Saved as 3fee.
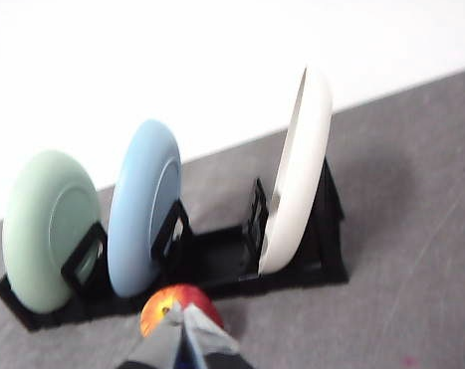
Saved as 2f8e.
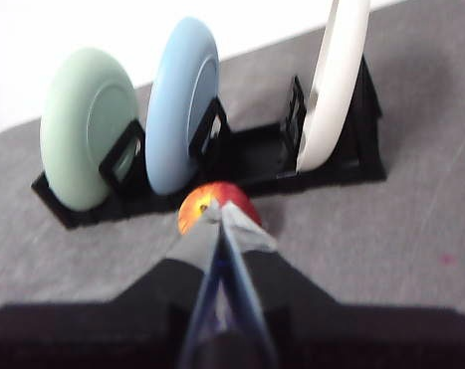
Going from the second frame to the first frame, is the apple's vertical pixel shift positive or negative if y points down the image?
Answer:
positive
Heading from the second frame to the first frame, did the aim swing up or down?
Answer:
up
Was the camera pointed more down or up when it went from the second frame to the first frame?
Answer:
up
